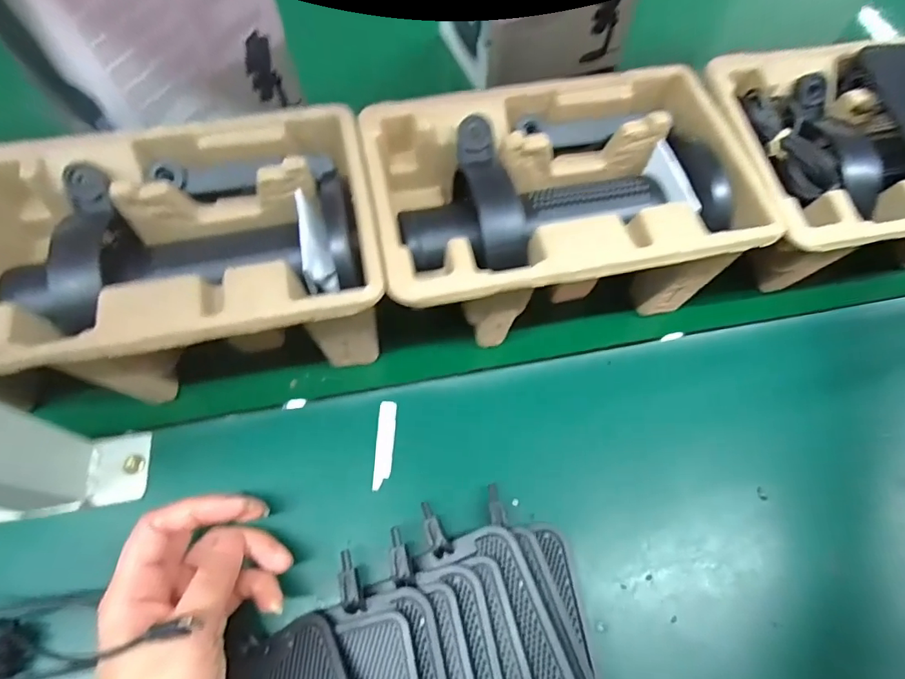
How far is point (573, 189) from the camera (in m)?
0.286
